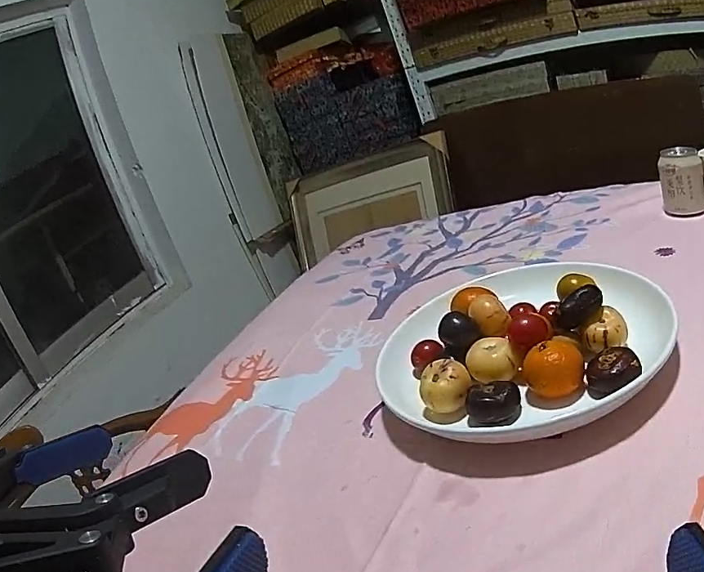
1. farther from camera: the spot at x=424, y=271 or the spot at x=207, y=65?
spot at x=207, y=65
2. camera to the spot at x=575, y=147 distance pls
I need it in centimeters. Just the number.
141.3
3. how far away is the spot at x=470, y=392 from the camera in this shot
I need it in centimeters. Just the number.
35.8
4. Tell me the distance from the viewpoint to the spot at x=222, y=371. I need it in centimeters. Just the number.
63.5
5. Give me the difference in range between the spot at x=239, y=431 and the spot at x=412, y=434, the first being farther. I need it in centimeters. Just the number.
10.8
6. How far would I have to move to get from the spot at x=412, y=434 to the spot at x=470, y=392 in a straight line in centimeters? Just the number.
6.5
